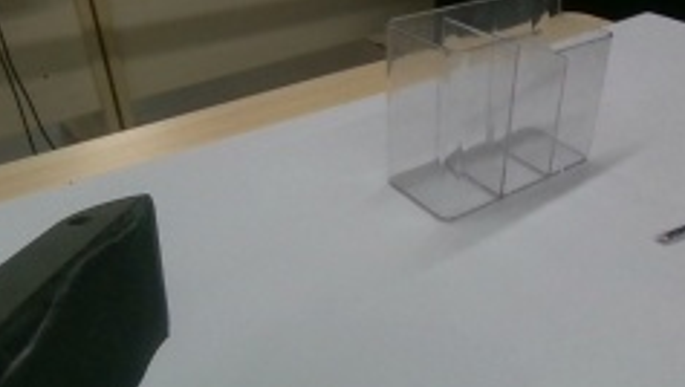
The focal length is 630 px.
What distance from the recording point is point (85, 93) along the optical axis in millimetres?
1456

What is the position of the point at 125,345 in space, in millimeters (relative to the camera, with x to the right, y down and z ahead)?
(-26, 19, 80)

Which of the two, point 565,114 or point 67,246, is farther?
point 565,114

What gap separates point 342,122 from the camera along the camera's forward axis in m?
0.452

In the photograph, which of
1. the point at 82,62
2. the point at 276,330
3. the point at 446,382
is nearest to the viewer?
the point at 446,382

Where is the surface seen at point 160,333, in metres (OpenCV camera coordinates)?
(-0.024, 0.019, 0.088)

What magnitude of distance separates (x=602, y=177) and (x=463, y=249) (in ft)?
0.390

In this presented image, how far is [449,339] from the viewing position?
0.893 feet

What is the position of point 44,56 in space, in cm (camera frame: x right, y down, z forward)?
(-62.3, -29.0, 136.7)

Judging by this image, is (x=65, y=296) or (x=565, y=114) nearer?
(x=65, y=296)

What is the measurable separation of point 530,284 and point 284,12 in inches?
57.27

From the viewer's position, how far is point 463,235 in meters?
0.336

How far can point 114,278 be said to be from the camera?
0.078m

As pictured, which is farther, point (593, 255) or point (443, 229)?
point (443, 229)

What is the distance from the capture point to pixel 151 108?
5.125 feet

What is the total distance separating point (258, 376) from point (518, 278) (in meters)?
0.132

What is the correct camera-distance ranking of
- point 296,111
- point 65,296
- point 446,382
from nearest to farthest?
point 65,296
point 446,382
point 296,111

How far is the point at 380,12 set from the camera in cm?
181.3

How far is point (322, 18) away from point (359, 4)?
127 mm

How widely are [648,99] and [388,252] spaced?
0.281m

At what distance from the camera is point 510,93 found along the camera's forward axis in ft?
1.066

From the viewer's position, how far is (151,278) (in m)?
0.086

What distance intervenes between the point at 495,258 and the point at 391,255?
5.3cm
